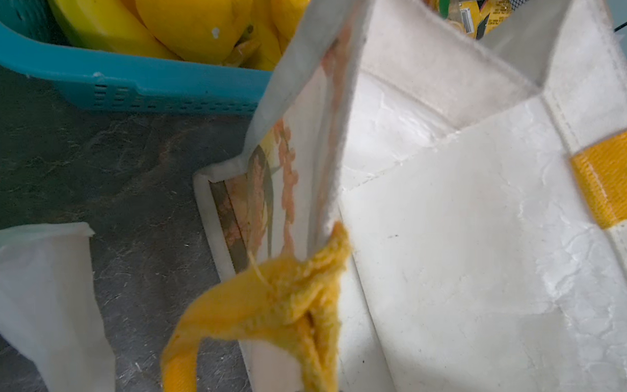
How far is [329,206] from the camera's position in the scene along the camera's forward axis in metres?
0.078

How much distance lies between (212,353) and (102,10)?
0.691ft

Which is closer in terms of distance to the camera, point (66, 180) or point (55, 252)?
point (55, 252)

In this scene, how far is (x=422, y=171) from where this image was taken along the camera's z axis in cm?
21.6

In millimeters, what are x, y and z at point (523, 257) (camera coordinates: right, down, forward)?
(126, 35, 201)

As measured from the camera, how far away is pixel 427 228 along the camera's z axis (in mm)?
237

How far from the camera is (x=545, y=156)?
169 mm

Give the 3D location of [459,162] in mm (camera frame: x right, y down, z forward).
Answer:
(83, -17, 196)

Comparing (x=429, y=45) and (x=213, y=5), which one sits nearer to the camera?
(x=429, y=45)

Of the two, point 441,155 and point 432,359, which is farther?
point 432,359

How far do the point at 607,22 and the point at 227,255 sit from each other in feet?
0.806

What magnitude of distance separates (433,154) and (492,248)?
2.75 inches

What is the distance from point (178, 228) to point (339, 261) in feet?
0.674

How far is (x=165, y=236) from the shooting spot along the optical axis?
0.245m

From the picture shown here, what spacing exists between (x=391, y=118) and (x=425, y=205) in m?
0.086

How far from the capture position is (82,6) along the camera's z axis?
19.1 centimetres

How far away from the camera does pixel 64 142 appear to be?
0.749 feet

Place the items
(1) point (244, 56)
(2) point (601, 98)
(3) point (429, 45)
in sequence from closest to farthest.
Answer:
1. (3) point (429, 45)
2. (2) point (601, 98)
3. (1) point (244, 56)

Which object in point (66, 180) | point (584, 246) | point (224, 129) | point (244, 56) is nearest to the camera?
point (584, 246)

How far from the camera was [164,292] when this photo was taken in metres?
0.235

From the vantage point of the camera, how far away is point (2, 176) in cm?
20.7

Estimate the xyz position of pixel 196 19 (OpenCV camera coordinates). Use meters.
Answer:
(-0.065, -0.091, 0.197)

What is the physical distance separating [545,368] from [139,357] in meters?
0.261
